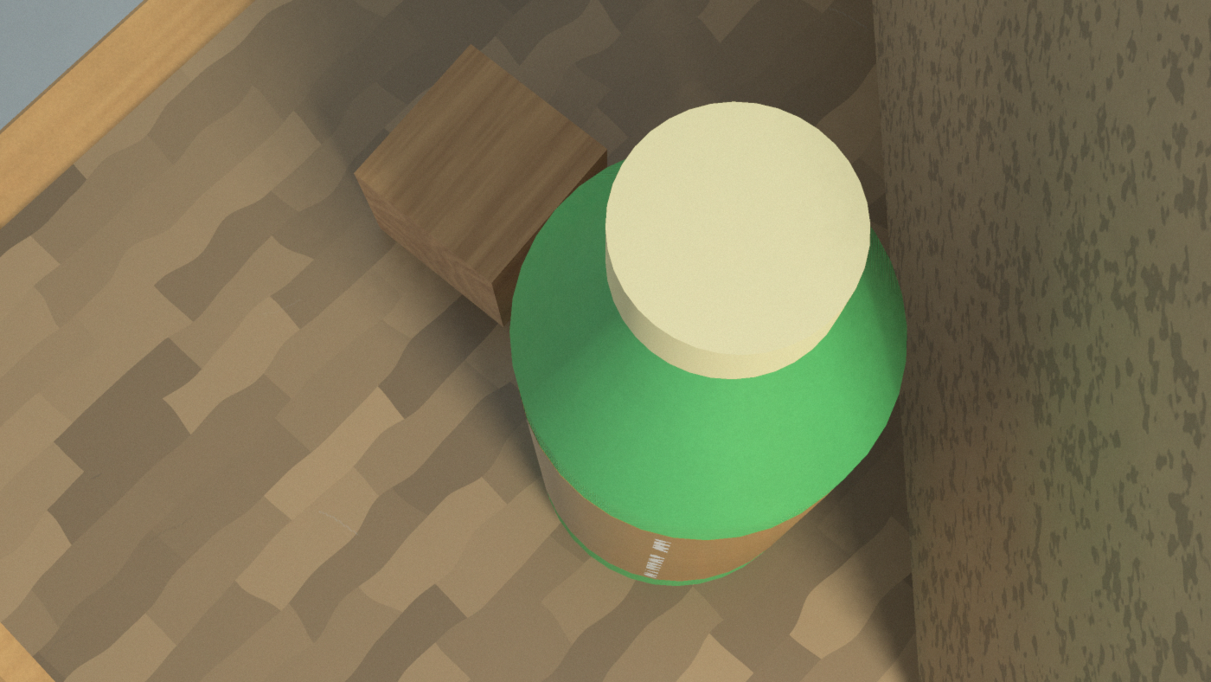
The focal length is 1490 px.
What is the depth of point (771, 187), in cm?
17.0
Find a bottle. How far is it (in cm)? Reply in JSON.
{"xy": [706, 343], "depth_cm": 16.6}
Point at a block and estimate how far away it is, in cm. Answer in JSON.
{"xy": [477, 177], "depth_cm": 30.1}
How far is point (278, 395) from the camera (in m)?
0.328
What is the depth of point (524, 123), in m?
0.304
